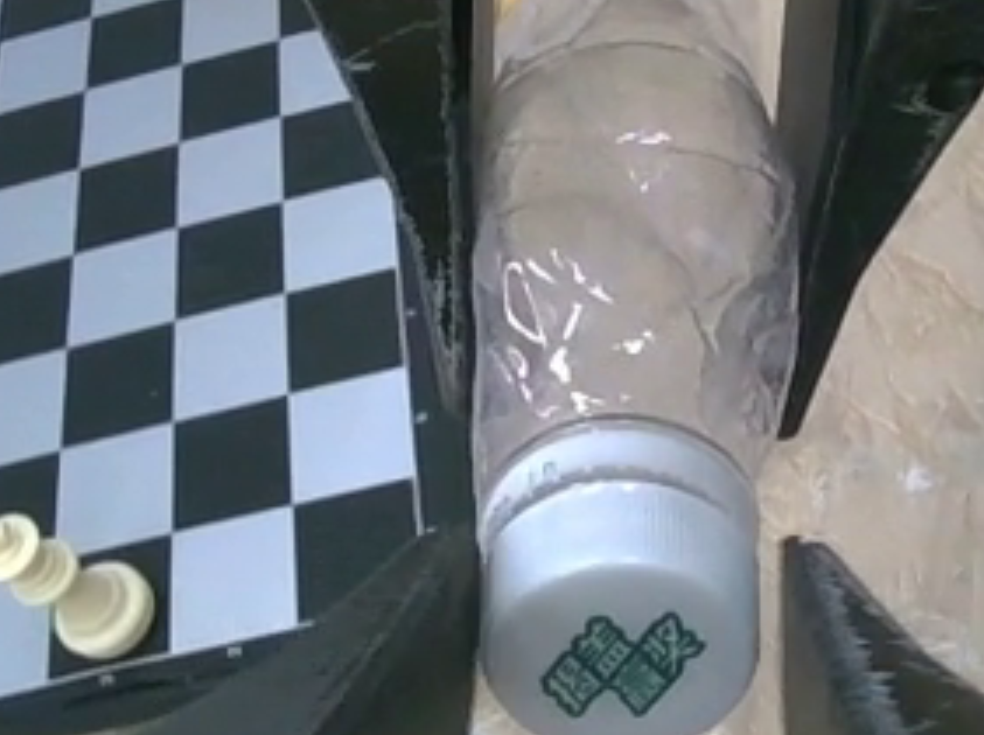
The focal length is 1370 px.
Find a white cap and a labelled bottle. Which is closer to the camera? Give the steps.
White cap: pixel (618, 530), depth: about 13.8 cm
Labelled bottle: pixel (632, 250), depth: about 16.8 cm
Compare the depths: 13.8 < 16.8
Closer: white cap
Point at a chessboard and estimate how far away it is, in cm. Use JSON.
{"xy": [110, 306], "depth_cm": 42.1}
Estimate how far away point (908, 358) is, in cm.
39.2
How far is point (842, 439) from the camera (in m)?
0.383
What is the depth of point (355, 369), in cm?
39.6
